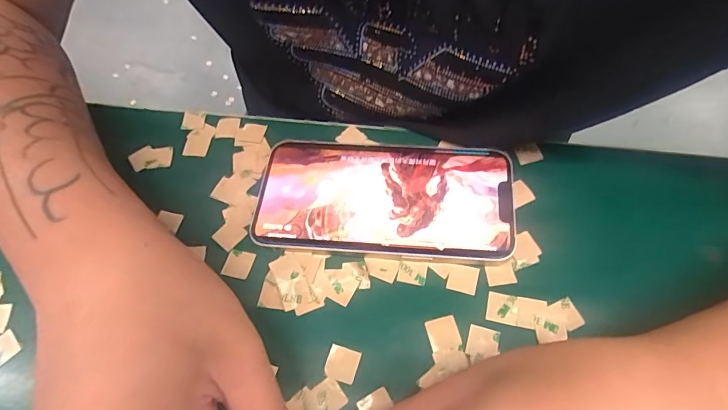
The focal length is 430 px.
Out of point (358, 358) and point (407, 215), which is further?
point (407, 215)

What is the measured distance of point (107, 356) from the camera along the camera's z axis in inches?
5.54

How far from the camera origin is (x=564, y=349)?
0.516 ft

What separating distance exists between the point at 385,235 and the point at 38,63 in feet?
0.673

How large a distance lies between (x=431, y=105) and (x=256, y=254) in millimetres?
133

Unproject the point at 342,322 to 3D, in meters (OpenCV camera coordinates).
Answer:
(-0.011, 0.060, 0.223)

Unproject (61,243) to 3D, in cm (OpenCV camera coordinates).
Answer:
(-11.3, 1.4, 16.9)

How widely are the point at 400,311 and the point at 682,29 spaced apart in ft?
0.590

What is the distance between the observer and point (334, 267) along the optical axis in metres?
0.237

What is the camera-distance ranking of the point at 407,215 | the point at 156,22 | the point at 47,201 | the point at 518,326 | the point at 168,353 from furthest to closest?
the point at 156,22 > the point at 407,215 > the point at 518,326 > the point at 47,201 > the point at 168,353

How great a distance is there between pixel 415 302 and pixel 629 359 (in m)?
0.103

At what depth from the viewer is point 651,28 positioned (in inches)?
7.15

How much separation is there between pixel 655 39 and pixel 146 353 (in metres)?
0.235

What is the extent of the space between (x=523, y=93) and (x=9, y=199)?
0.247 meters

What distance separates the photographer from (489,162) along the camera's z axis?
24.9 cm

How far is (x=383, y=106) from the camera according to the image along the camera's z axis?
27.2cm

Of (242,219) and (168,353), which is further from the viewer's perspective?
(242,219)

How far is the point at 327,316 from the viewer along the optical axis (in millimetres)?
225

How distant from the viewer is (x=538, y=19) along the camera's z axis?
182mm

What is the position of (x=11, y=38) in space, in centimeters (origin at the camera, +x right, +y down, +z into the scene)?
(-18.4, -8.7, 23.7)

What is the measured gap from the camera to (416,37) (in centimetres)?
24.1

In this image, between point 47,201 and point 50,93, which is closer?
point 47,201

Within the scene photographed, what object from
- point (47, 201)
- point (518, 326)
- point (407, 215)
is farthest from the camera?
point (407, 215)
